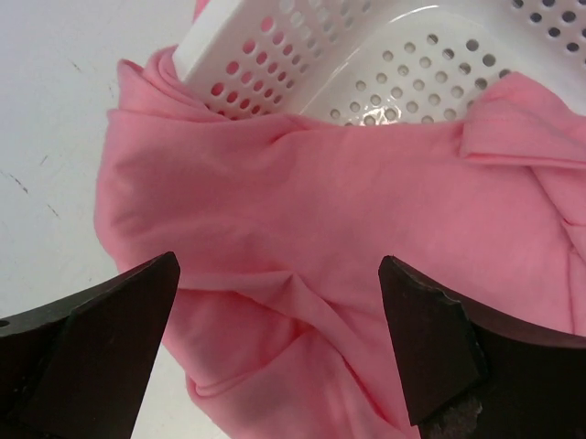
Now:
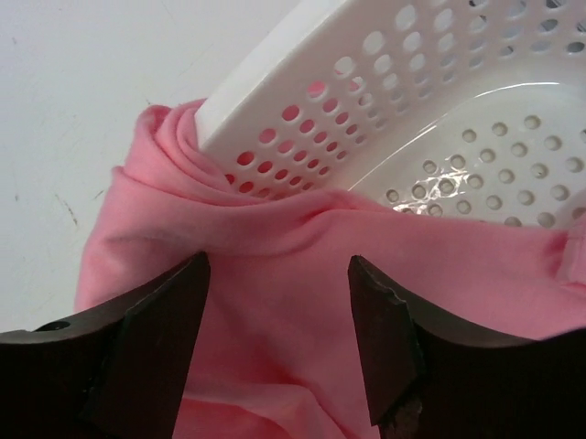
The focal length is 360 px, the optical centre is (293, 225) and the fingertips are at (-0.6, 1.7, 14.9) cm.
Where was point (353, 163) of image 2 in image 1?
[300, 90]
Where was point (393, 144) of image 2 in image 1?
[329, 71]
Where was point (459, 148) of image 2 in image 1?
[381, 67]
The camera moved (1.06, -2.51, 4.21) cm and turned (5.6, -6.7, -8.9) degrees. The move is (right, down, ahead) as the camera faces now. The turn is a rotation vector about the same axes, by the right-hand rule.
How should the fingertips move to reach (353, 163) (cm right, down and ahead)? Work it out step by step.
In image 1: (300, 90)
Lens distortion: small
Without the rotation = (300, 90) rotated by (-5.6, 6.7, 8.9) degrees = (359, 133)
Disparity in y = 133 - 163 = -30 px
Pixels from centre = 133 - 225 = -92 px
Depth = (focal length * move down - pixels from centre * move ahead) / disparity = (360 * (-2.51) - (-92) * 4.21) / (-30) = (-903.6 - (-387.32)) / (-30) = -516.28 / (-30) = 17.2 cm
Right of the camera = (x - centre x) * depth / focal length = (353 - 293) * 17.2 / 360 = 2.9 cm
Down from the camera = (y - centre y) * depth / focal length = (163 - 225) * 17.2 / 360 = -3.0 cm
From the fingertips = (right, down, depth) - fingertips = (2.9, -3.0, 17.2) - (-0.6, 1.7, 14.9) = (3.5, -4.7, 2.3) cm
Is that point where the fingertips would close? no
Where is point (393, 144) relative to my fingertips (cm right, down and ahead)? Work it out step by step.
In image 1: (329, 71)
Lens distortion: small, but the point shifts too little to triangulate reliably
Depth ≈ 16.7 cm
Right of the camera = (x - centre x) * depth / focal length = (393 - 293) * 16.7 / 360 = 4.6 cm
Down from the camera = (y - centre y) * depth / focal length = (144 - 225) * 16.7 / 360 = -3.8 cm
From the fingertips = (right, down, depth) - fingertips = (4.6, -3.8, 16.7) - (-0.6, 1.7, 14.9) = (5.2, -5.5, 1.8) cm
Is that point where the fingertips would close? no
